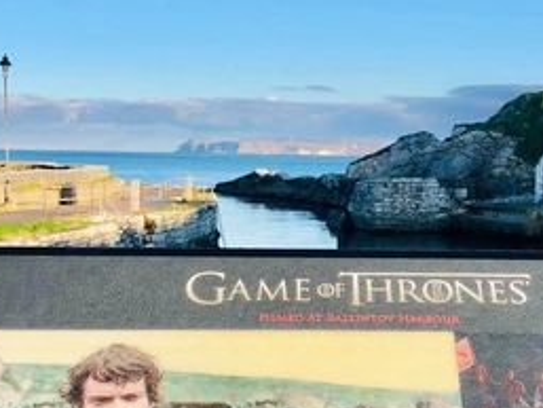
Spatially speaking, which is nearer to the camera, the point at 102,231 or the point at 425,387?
the point at 425,387

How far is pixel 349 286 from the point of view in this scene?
6.50 meters

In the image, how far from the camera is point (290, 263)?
21.9 ft

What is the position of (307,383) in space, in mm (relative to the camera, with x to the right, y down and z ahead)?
(220, 1101, 5902)

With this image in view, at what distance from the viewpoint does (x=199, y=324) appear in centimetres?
620

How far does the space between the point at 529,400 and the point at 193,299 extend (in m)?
2.22

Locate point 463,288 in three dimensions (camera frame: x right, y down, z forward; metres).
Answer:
(1.28, 0.57, 6.45)

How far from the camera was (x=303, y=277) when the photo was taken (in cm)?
656

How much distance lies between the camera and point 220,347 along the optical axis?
608 centimetres

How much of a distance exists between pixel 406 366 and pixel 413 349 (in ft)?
0.48

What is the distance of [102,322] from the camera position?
620cm

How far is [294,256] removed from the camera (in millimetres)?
6706

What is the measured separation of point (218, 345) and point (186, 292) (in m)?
0.49

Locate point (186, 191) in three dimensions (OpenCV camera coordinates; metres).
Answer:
(-4.57, -0.62, 53.43)

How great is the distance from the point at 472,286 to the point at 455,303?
198 millimetres

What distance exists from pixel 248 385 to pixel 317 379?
432 millimetres

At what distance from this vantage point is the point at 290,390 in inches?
231

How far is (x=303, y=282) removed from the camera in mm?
6538

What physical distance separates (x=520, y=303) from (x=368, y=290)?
1.00 metres

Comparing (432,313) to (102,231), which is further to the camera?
(102,231)

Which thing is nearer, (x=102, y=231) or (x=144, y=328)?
(x=144, y=328)
